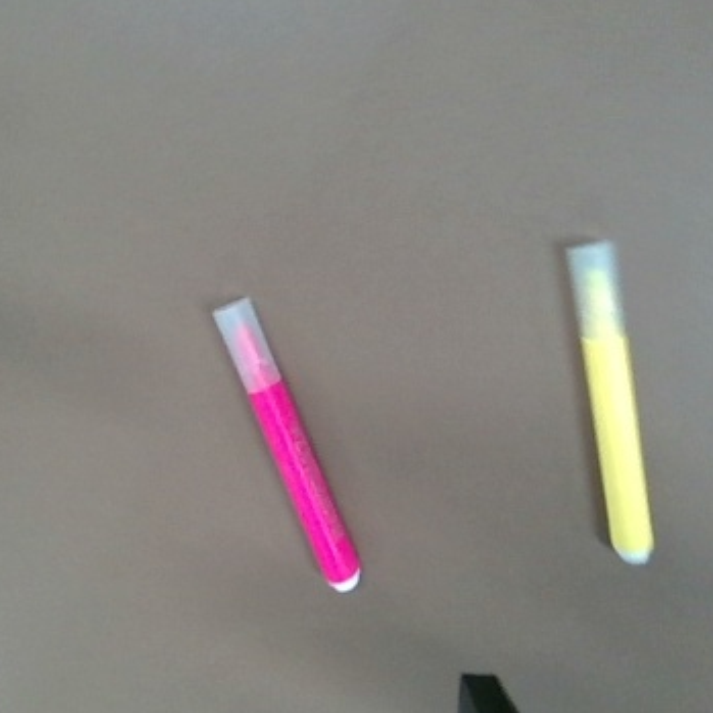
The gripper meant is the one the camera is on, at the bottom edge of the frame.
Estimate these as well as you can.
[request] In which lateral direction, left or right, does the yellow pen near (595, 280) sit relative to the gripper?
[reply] right
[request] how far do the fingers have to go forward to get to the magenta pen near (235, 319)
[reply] ~0.156 m
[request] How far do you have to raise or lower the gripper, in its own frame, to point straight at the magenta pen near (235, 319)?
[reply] up by 0.076 m
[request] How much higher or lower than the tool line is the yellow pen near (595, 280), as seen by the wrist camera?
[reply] up by 0.091 m
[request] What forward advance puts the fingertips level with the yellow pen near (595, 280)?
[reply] ~0.140 m
